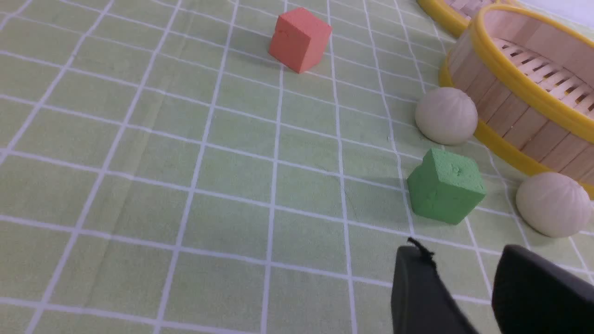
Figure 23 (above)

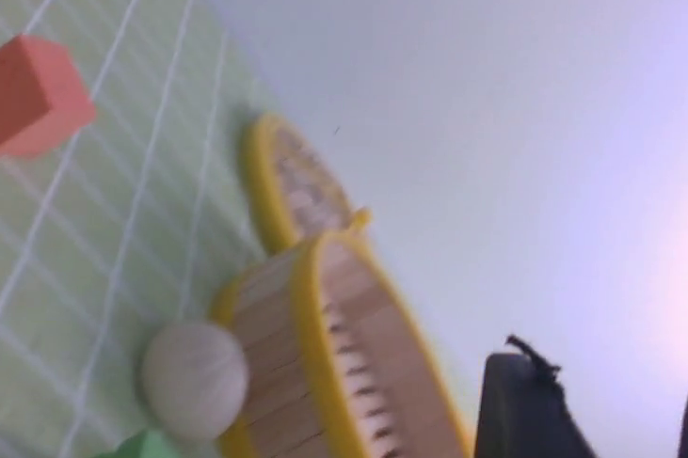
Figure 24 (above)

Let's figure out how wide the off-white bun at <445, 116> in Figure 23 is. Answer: To fit around the off-white bun at <445, 116> in Figure 23, the fingers should spread 4.9 cm.
